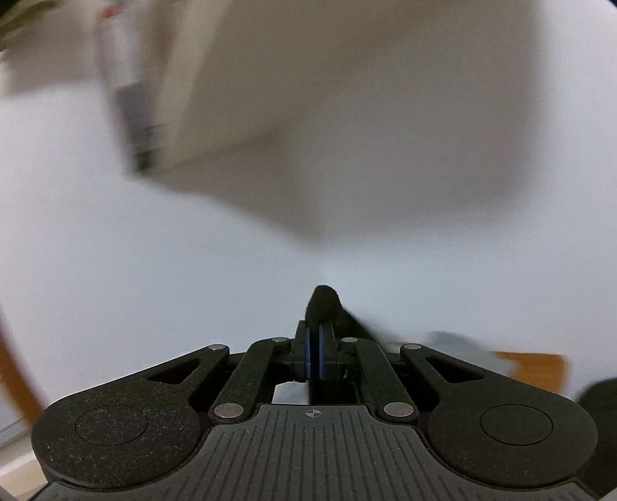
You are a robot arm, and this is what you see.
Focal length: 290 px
| the surface at (272, 227)/the surface at (442, 261) closer to camera | The surface at (442, 261). |
| direct distance the surface at (263, 219)–the surface at (201, 197) | 11.2 centimeters. |
| d(the surface at (442, 261), the surface at (272, 227)) | 28.4 centimeters. |
| the surface at (356, 38) to the surface at (301, 173) dist | 24.6 centimeters. |
| depth of the surface at (201, 197) | 43.0 centimeters. |
| nearest to cam (the surface at (473, 73)|the surface at (301, 173)) | The surface at (473, 73). |
